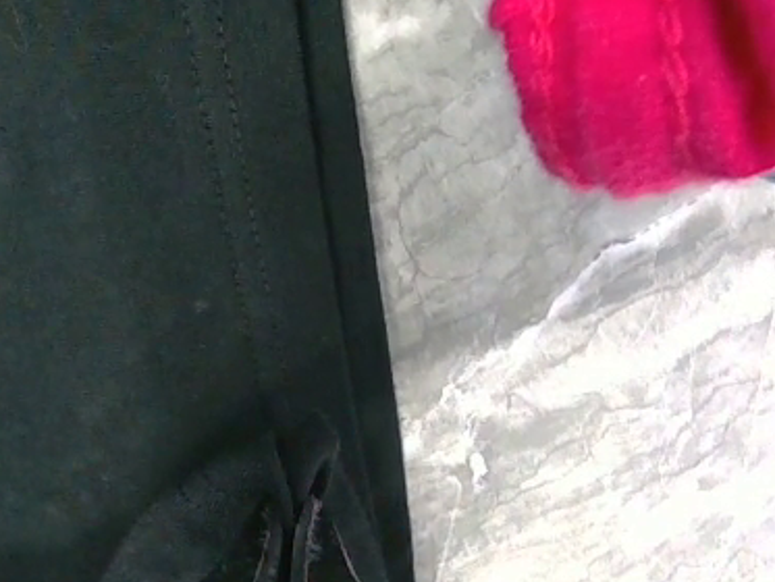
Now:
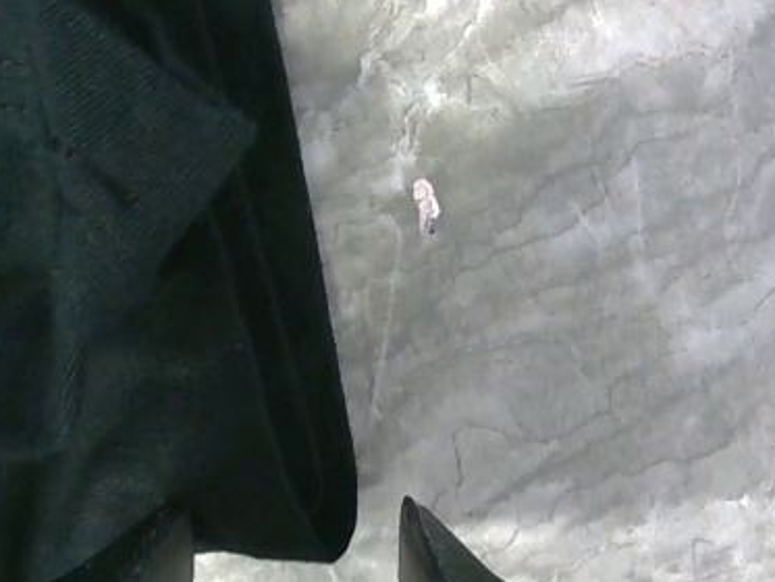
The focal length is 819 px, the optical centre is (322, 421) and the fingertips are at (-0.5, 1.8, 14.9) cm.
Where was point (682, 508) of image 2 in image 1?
out of view
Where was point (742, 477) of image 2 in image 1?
out of view
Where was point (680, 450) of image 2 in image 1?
out of view
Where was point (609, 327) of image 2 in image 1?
[589, 530]
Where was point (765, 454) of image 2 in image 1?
out of view
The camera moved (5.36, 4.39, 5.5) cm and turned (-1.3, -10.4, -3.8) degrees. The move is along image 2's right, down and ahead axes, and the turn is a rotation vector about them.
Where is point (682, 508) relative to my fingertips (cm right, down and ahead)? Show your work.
Same point in image 1: out of view, so can't triangulate
Depth ≈ 15.1 cm
Right of the camera = (x − centre x) × depth / focal length = (682 − 322) × 15.1 / 819 = 6.6 cm
Down from the camera = (y − centre y) × depth / focal length = (508 − 421) × 15.1 / 819 = 1.6 cm
Offset = (right, down, depth) − fingertips = (6.6, 1.6, 15.1) − (-0.5, 1.8, 14.9) = (7.1, -0.2, 0.2) cm
Is that point where the fingertips would close? no
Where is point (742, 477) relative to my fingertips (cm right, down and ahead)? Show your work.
Same point in image 1: out of view, so can't triangulate
Depth ≈ 14.8 cm
Right of the camera = (x − centre x) × depth / focal length = (742 − 322) × 14.8 / 819 = 7.6 cm
Down from the camera = (y − centre y) × depth / focal length = (477 − 421) × 14.8 / 819 = 1.0 cm
Offset = (right, down, depth) − fingertips = (7.6, 1.0, 14.8) − (-0.5, 1.8, 14.9) = (8.1, -0.8, -0.1) cm
Is that point where the fingertips would close? no
